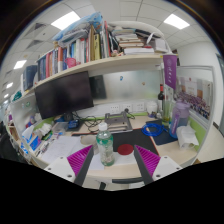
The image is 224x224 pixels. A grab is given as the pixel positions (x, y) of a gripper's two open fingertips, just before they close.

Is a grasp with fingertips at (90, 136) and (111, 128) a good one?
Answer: Yes

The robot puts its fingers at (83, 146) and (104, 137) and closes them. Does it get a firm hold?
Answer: No

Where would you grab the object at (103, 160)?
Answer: [[92, 135], [113, 128]]

